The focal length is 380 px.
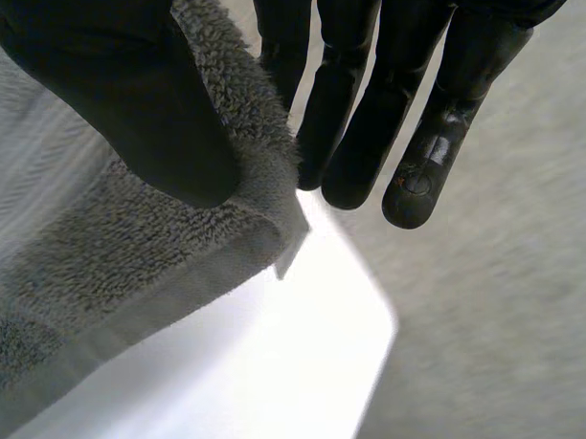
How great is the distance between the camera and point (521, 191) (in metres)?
0.59

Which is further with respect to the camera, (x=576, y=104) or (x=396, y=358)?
(x=396, y=358)

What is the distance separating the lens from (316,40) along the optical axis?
0.66 m

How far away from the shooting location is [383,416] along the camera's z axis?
2.713ft

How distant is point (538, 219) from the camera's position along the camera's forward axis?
1.934ft

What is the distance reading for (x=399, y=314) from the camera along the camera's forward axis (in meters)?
0.74

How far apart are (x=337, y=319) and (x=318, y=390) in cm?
12.7

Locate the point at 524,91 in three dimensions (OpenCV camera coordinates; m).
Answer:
(0.340, -0.189, 0.550)

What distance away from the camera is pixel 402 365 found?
77.2cm

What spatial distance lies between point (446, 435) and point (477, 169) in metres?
0.55

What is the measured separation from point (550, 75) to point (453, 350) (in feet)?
1.62

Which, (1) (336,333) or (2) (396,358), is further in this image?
(2) (396,358)

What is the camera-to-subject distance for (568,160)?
0.55 meters

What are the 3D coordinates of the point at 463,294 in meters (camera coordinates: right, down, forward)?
(0.306, 0.134, 0.675)

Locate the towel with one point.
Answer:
(133, 251)

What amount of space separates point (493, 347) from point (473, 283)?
0.421ft

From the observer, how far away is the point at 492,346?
0.68m

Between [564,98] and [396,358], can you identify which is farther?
[396,358]
